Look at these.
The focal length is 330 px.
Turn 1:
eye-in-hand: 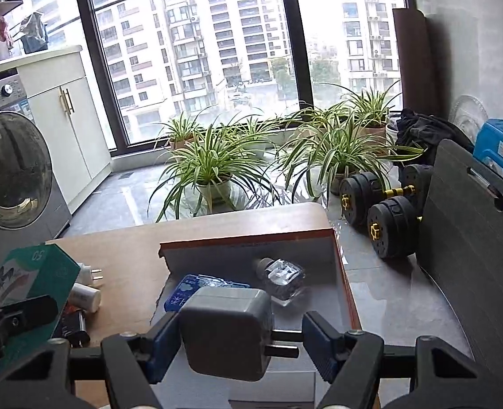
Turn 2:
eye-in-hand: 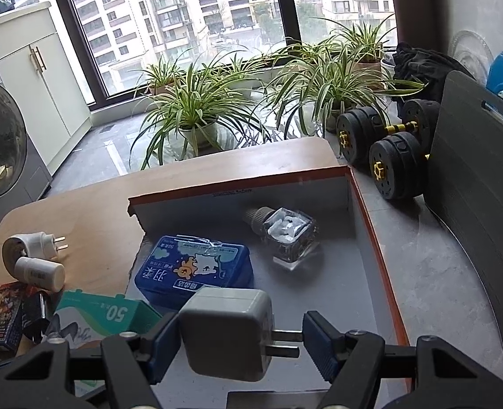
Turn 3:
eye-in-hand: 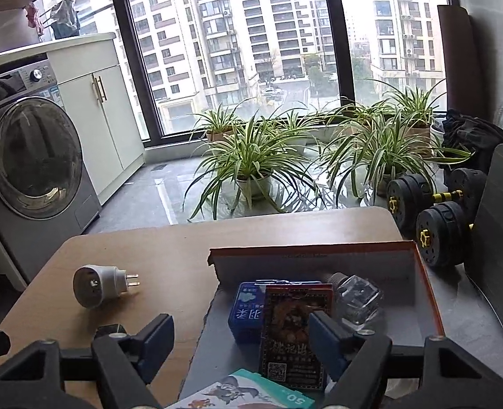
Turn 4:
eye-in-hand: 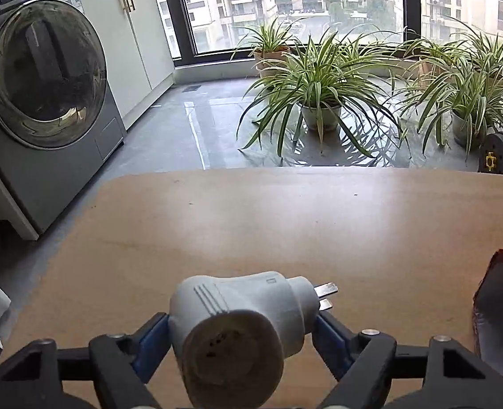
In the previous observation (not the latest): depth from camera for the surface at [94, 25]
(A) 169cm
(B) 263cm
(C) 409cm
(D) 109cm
A

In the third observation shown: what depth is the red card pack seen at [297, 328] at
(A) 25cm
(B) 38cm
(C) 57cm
A

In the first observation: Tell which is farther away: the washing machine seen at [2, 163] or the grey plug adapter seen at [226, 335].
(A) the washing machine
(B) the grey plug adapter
A

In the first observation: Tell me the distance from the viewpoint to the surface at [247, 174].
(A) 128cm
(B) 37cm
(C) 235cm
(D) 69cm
A

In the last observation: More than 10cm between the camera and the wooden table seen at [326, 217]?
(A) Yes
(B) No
A

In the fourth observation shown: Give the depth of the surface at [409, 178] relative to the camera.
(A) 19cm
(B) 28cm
B

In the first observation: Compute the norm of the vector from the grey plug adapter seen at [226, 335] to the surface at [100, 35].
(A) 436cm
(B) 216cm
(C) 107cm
B

